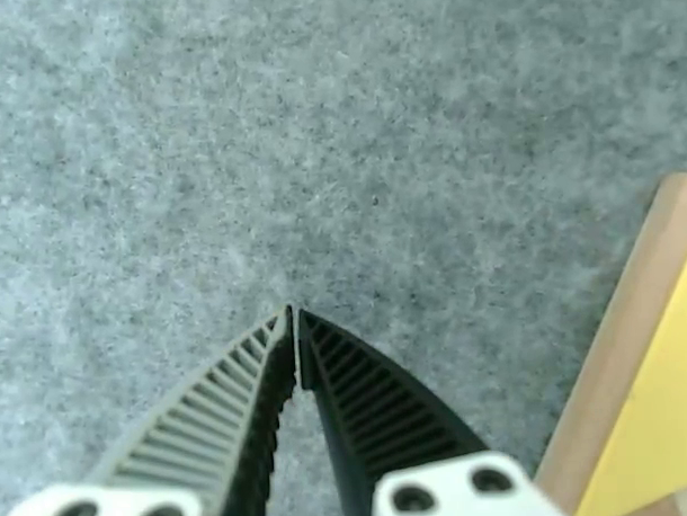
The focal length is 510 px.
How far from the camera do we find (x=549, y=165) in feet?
0.485

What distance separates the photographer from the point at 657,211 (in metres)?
0.146

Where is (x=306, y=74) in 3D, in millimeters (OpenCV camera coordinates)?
(-10, -51, 143)

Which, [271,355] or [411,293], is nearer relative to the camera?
[271,355]

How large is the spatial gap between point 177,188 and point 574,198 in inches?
4.51

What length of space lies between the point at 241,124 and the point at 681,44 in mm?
129

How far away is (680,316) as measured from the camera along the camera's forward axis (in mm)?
143

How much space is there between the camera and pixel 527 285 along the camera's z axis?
0.493ft

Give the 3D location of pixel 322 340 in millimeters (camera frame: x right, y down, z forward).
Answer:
(-5, 19, 116)

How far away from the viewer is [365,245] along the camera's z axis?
0.484 feet

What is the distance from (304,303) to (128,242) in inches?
2.08

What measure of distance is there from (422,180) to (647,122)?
6.7 cm

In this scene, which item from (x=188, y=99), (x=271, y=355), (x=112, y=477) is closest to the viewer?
(x=112, y=477)

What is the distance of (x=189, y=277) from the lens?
14.7 centimetres

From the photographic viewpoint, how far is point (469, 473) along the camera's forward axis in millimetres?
74

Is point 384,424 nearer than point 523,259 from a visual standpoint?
Yes

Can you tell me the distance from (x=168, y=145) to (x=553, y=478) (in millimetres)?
145

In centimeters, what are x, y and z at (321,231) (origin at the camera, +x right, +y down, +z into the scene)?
(-0.6, -0.8, 14.7)

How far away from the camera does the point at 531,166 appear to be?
148 mm

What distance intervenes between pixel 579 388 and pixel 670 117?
3.27 inches

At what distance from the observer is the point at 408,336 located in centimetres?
15.0

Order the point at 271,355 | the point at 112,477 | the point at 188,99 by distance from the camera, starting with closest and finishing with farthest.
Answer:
the point at 112,477 → the point at 271,355 → the point at 188,99

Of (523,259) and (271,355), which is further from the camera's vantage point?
(523,259)
